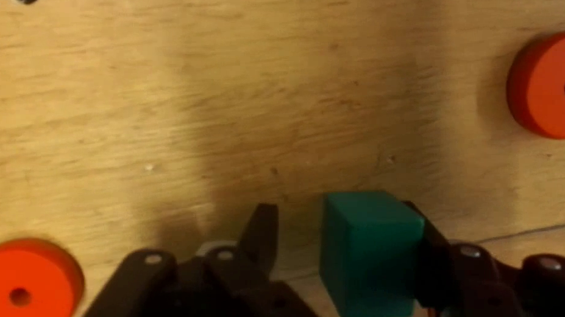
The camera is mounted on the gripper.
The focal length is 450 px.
(1) the depth at the dark green cube @ [378, 258]?
a) 1.7cm b) 14.0cm c) 3.4cm d) 6.9cm
Solution: b
(2) Where along the depth axis is pixel [242, 176], counting from the camera?
a) 24.5cm b) 15.9cm c) 10.3cm
Solution: b
(3) How far is the dark green cube @ [378, 258] from pixel [242, 176]?
a) 3.2cm b) 5.4cm c) 14.8cm d) 8.9cm
Solution: b
(4) Find the depth of pixel [75, 73].
a) 30.1cm b) 14.3cm
Solution: b
(5) Depth estimate for pixel [525, 113], please.
a) 7.3cm b) 3.3cm c) 16.0cm
Solution: c
(6) How much distance separates the camera from pixel [117, 174]?
a) 33.0cm b) 3.2cm c) 7.0cm d) 15.2cm
Solution: d
